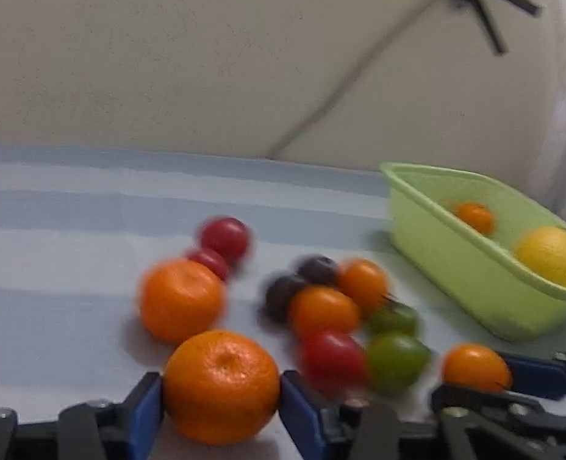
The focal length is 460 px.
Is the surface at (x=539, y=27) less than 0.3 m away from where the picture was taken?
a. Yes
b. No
b
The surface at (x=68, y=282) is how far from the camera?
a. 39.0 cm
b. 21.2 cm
b
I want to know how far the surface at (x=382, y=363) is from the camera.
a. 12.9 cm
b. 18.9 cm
b
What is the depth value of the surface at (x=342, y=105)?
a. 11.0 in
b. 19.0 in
b
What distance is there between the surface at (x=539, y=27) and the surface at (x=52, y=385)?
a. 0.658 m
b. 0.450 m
a
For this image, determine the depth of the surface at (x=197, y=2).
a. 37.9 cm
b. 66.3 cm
a
